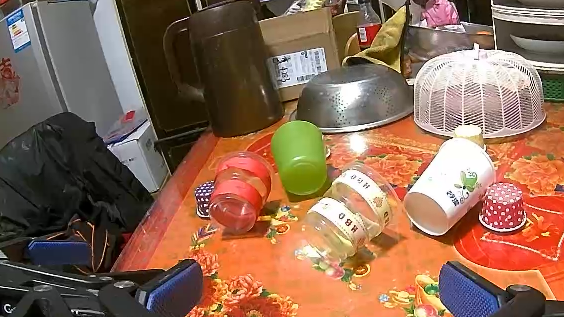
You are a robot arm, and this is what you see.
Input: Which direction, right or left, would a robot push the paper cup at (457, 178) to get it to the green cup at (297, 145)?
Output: left
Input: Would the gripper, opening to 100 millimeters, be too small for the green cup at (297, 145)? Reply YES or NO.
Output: NO
